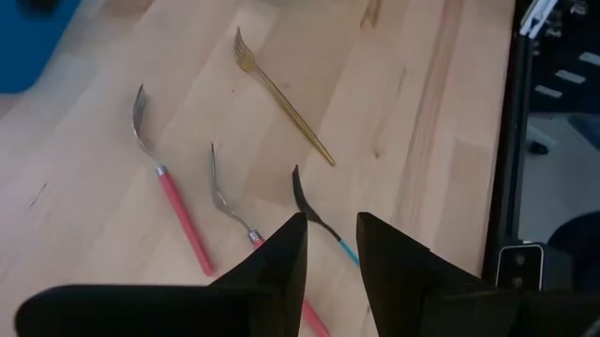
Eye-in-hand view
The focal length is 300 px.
find the forward offset of the red-handled fork seen at (173, 191) from the fingertips along the tool axis
Give it in cm. -> Roughly 14.3 centimeters
Robot, how far are your fingertips from the gold fork seen at (280, 94)? Give it in cm. -> Roughly 23.7 centimeters
does the gripper need to shift left to line up with the red-handled fork seen at (173, 191) -> Yep
Find the depth of the blue-handled fork seen at (322, 225). Give it in cm. -> Roughly 27.7 centimeters
In the gripper's own coordinates, how far up or down is the blue-handled fork seen at (322, 225) from its approach axis? Give it in cm. -> Down: 8.5 centimeters
